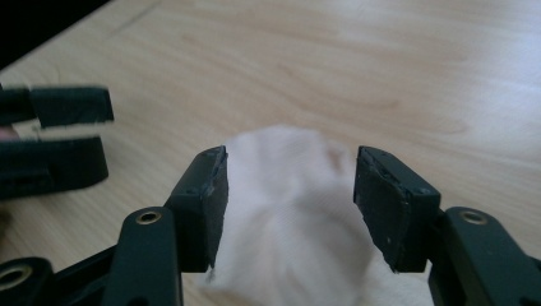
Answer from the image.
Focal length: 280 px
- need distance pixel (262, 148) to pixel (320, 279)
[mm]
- Somewhere around 86 millimetres.
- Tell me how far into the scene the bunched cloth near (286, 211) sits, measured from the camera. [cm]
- The bunched cloth near (286, 211) sits about 15.4 centimetres away.
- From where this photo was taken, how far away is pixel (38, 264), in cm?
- That's 5.4 centimetres.
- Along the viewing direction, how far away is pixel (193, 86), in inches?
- Depth: 9.1 inches.
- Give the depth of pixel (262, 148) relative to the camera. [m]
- It's about 0.182 metres away.
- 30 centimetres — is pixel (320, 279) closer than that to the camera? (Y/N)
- Y
